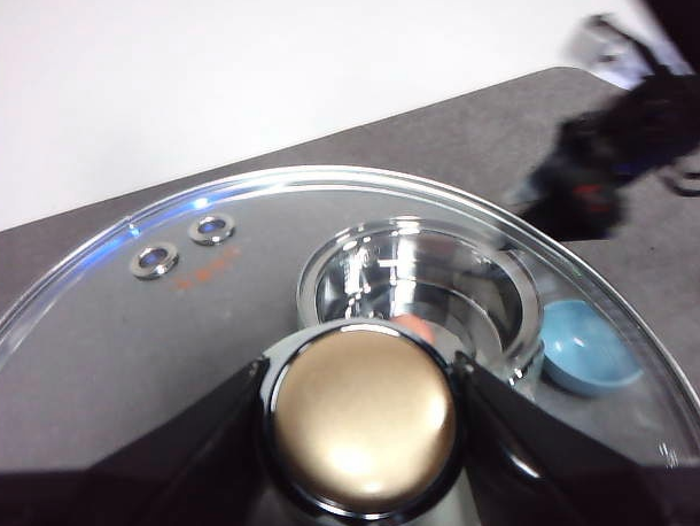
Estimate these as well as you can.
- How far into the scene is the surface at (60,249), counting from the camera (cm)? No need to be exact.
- Roughly 78 cm.
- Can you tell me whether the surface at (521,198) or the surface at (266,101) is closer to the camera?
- The surface at (521,198).
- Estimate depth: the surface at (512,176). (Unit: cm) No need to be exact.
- Roughly 86 cm.
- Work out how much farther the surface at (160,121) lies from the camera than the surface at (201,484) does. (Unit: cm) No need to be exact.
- Roughly 74 cm.
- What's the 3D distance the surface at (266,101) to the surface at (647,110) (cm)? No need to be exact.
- Roughly 66 cm.
